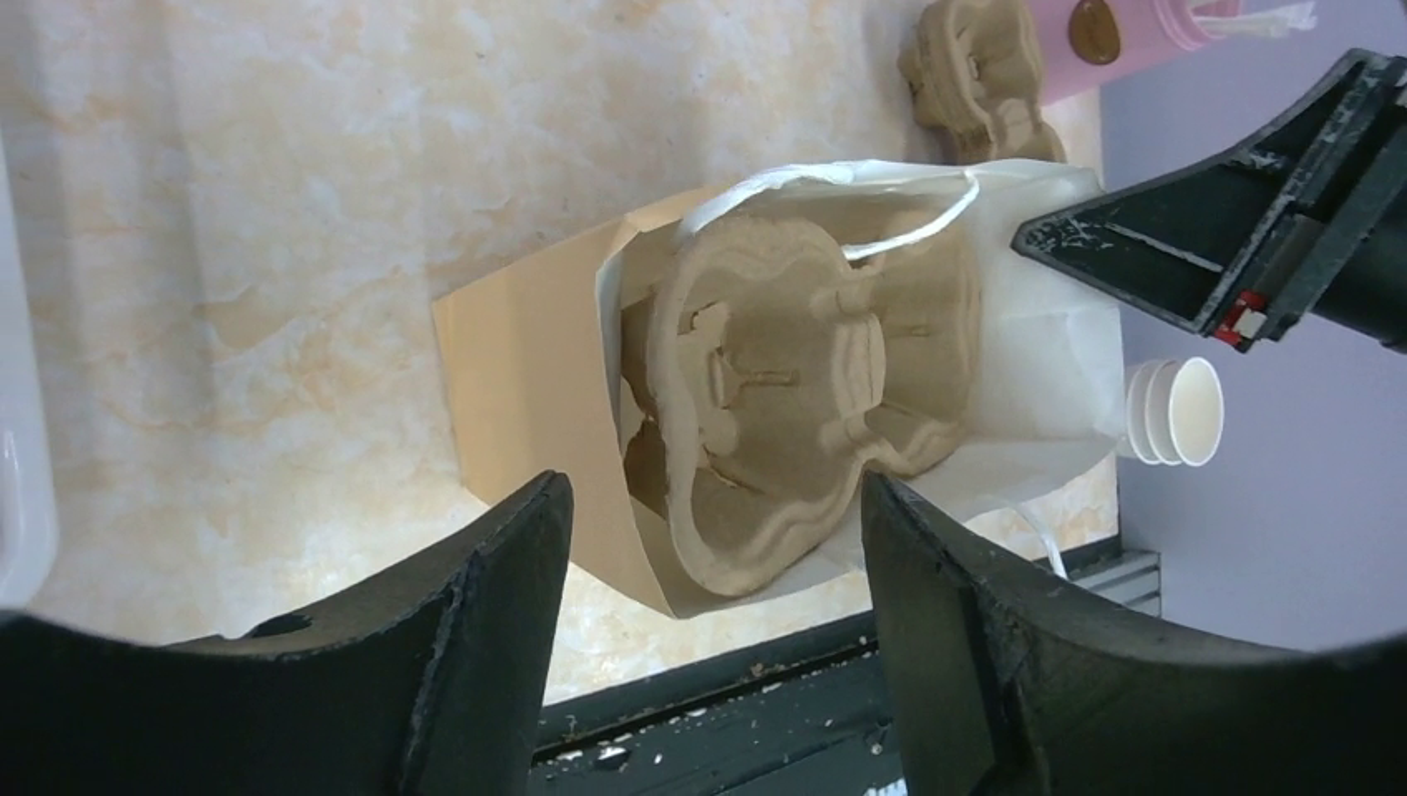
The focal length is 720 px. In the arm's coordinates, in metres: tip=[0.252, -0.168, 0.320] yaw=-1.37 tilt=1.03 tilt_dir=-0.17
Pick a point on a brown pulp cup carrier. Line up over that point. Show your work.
Brown pulp cup carrier: at (798, 355)
Where the gripper would land: (439, 454)
Error right in the picture ≈ 0.076 m
Error up in the picture ≈ 0.040 m
Picture right, in the arm's axes = (cos(yaw), sin(yaw)) = (cos(-1.37), sin(-1.37)) = (0.199, -0.980)
Picture up, in the arm's axes = (-sin(yaw), cos(yaw)) = (0.980, 0.199)
Move = error right × picture right + error up × picture up = 0.076 × (0.199, -0.980) + 0.040 × (0.980, 0.199) = (0.054, -0.067) m
New position = tip + move = (0.252, -0.168) + (0.054, -0.067) = (0.306, -0.235) m
Length of the move = √(0.054² + (-0.067)²) = 0.086 m
Lined up before the move (within 0.02 m)? 0.086 ≥ 0.02, so no
